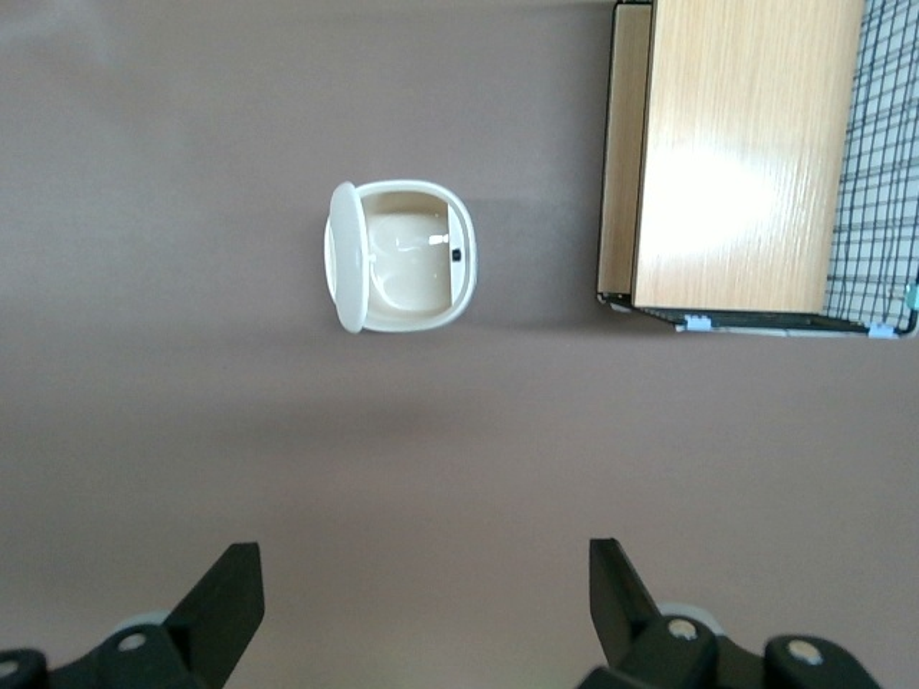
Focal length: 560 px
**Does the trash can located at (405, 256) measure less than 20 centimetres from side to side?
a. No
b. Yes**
b

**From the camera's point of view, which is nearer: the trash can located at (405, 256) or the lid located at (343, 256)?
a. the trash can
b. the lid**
b

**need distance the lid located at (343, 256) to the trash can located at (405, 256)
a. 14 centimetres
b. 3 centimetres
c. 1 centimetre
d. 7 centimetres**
a

